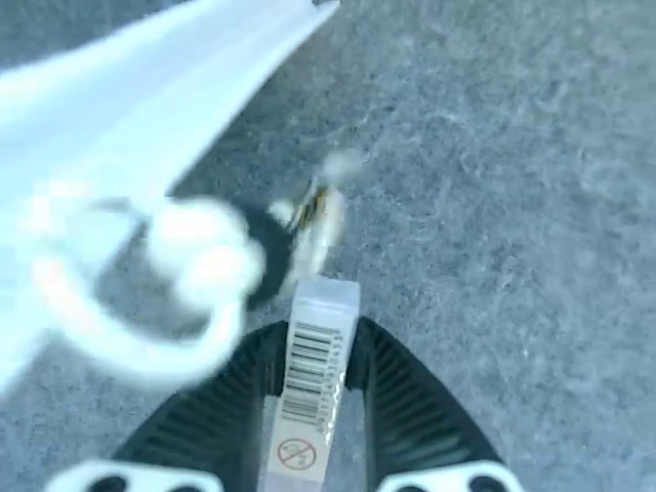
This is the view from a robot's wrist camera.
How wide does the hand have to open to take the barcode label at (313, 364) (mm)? 13 mm.
